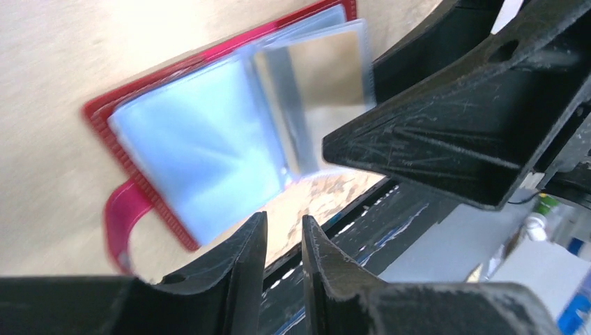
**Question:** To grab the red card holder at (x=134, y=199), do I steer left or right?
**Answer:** left

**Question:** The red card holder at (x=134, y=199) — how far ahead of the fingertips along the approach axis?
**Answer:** 0.010m

